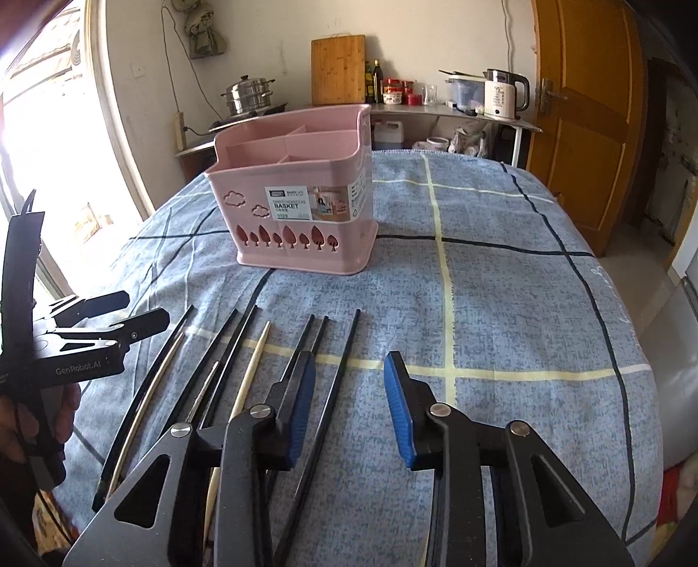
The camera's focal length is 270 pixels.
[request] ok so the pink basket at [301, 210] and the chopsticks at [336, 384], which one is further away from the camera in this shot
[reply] The pink basket
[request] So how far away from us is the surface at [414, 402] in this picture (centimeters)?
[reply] 8.1 cm
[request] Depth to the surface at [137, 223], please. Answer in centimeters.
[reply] 113.4 cm
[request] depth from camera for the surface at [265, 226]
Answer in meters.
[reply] 0.239 m
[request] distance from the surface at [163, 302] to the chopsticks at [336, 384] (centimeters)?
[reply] 21.5 cm
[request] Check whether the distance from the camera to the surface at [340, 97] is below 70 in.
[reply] Yes
